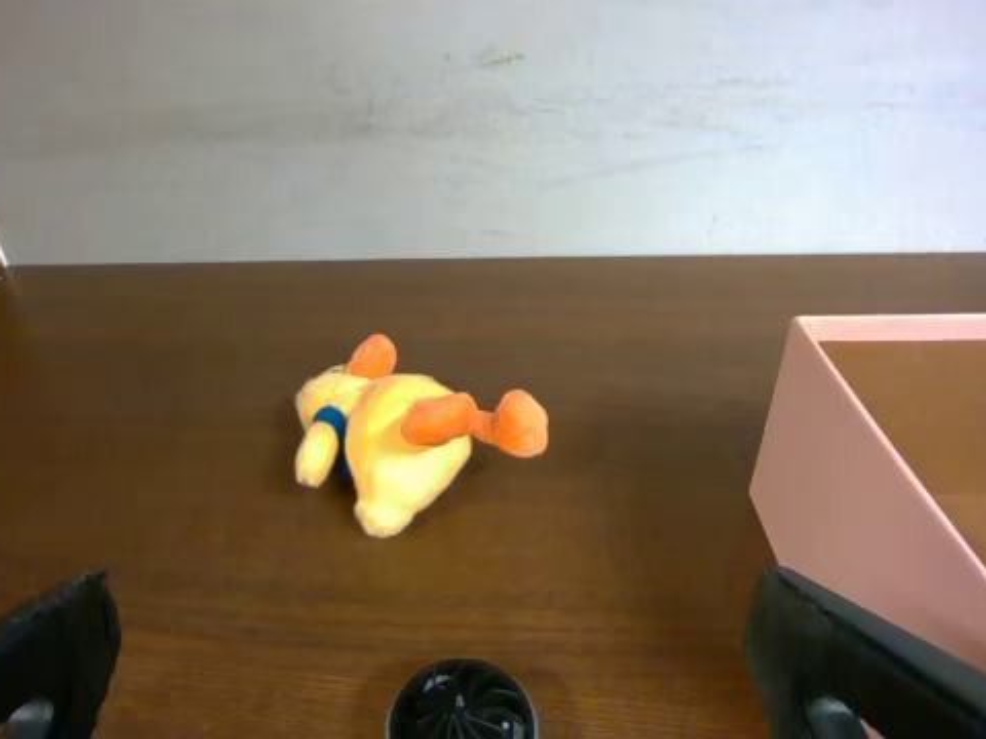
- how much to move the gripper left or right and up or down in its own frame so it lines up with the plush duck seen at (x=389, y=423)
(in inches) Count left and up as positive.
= [0.9, -3.6]
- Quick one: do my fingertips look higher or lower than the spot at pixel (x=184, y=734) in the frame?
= higher
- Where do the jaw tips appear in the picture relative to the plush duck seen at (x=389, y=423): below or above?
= below
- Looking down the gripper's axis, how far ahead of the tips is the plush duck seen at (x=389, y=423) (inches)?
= 8.0
